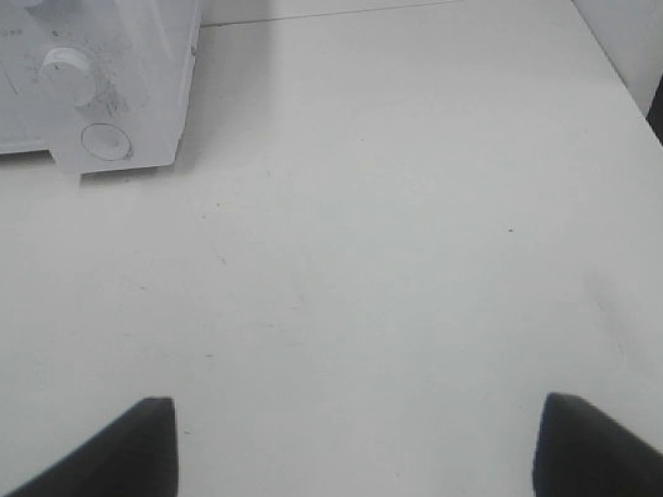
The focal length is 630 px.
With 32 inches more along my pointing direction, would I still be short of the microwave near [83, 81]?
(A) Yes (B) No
(B) No

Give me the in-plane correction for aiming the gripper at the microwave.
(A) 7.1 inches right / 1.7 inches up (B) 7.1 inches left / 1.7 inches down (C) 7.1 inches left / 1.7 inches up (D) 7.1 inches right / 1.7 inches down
(C) 7.1 inches left / 1.7 inches up

